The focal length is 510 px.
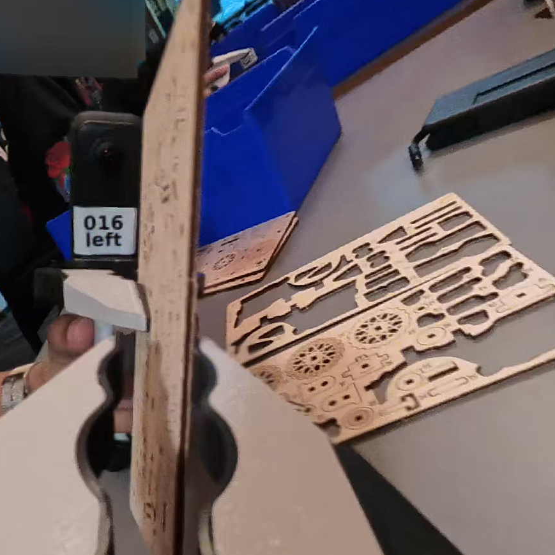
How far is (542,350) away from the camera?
9.30 inches

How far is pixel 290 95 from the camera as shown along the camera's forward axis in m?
0.521

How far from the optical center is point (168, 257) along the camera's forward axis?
15.5cm

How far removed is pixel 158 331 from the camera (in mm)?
165

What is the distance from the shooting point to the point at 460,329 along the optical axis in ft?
0.876

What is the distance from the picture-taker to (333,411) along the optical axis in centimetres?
25.2

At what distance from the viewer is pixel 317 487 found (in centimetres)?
8.3

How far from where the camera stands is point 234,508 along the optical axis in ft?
0.246
